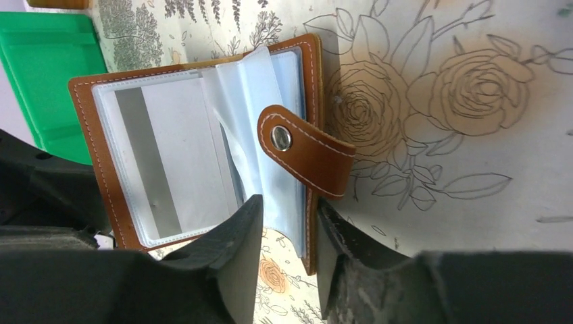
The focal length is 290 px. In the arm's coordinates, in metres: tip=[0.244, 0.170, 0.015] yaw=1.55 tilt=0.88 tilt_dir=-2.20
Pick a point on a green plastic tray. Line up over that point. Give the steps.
Green plastic tray: pixel (51, 53)
Going straight down, the gripper lands at: (287, 201)
Error right in the image ≈ -0.291 m
Error up in the image ≈ 0.064 m
Image right, in the arm's axes = (cos(yaw), sin(yaw)) = (cos(1.55), sin(1.55)) = (0.021, 1.000)
Image up, in the arm's axes = (-sin(yaw), cos(yaw)) = (-1.000, 0.021)
Move = error right * image right + error up * image up = -0.291 * (0.021, 1.000) + 0.064 * (-1.000, 0.021) = (-0.070, -0.290) m
Goal = tip + move = (0.244, 0.170) + (-0.070, -0.290) = (0.174, -0.120) m
Length of the move = sqrt((-0.070)^2 + (-0.290)^2) = 0.298 m
Lined up before the move (within 0.02 m)? 0.298 >= 0.02, so no
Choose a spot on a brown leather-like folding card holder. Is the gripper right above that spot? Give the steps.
Brown leather-like folding card holder: pixel (205, 138)
Going straight down, the gripper lands at: (287, 201)
Error right in the image ≈ -0.050 m
Error up in the image ≈ 0.026 m
Image right, in the arm's axes = (cos(yaw), sin(yaw)) = (cos(1.55), sin(1.55)) = (0.021, 1.000)
Image up, in the arm's axes = (-sin(yaw), cos(yaw)) = (-1.000, 0.021)
Move = error right * image right + error up * image up = -0.050 * (0.021, 1.000) + 0.026 * (-1.000, 0.021) = (-0.027, -0.049) m
Goal = tip + move = (0.244, 0.170) + (-0.027, -0.049) = (0.217, 0.121) m
Length of the move = sqrt((-0.027)^2 + (-0.049)^2) = 0.056 m
Lined up (within 0.02 m)? 0.056 >= 0.02, so no
